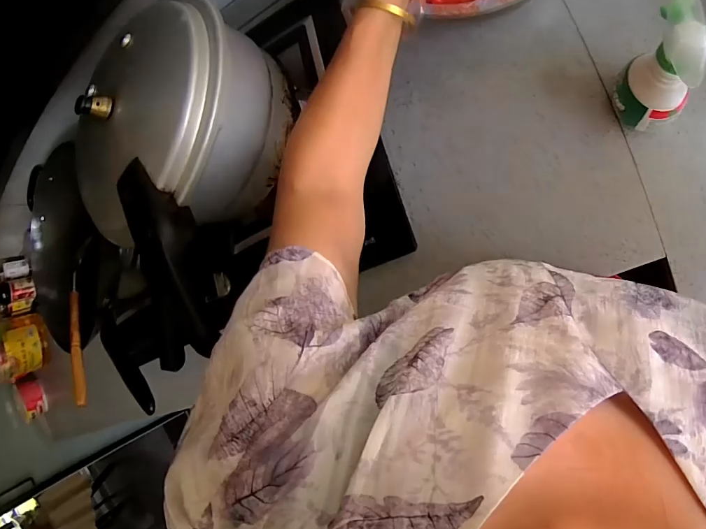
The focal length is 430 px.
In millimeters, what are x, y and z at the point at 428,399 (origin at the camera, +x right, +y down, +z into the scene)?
(32, 60, 184)

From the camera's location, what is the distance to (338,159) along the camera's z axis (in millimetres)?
333

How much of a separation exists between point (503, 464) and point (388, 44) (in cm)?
32.9

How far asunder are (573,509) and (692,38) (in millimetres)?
309

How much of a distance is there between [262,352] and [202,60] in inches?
11.21

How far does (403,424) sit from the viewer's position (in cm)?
17.5

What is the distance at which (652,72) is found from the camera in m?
0.285

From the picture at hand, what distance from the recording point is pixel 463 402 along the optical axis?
0.591ft

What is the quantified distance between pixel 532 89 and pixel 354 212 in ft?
0.927

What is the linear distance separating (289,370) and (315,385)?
1.7cm

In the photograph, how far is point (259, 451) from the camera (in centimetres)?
17.1

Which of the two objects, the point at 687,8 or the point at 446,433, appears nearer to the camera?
the point at 446,433

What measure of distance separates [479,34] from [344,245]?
34.5cm

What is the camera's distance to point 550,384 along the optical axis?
0.178 metres

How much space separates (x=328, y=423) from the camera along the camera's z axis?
0.581 feet

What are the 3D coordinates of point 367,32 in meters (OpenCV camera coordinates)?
(-0.001, -0.188, 0.320)

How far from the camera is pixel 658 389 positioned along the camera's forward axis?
0.547 ft

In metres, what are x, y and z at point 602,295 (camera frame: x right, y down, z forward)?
(0.156, 0.019, 0.240)

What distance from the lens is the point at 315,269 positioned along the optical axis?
27.2 cm
